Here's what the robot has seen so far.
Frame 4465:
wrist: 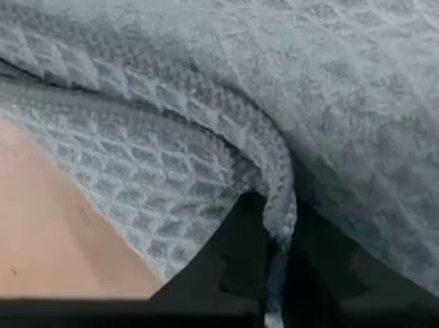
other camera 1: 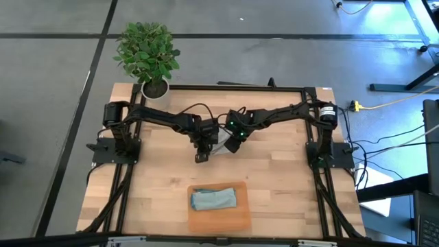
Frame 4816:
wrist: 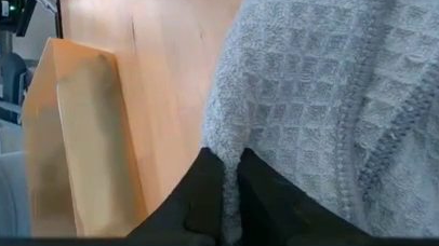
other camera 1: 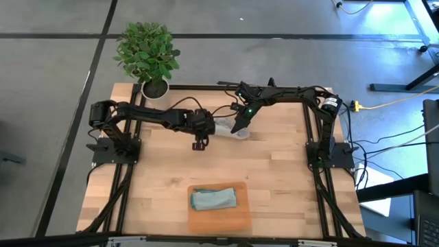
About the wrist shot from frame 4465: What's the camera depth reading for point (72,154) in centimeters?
12.3 cm
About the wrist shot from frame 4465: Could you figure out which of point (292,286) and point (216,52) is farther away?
point (216,52)
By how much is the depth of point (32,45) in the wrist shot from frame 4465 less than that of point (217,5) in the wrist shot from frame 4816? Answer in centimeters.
13.5 cm
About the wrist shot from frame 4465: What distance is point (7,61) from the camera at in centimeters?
12.4 cm
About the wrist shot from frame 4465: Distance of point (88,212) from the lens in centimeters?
13.7 cm
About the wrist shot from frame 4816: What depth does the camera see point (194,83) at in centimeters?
27.4 cm
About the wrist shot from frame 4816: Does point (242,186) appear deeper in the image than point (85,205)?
nope
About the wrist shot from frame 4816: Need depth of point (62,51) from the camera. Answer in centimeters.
35.6 cm
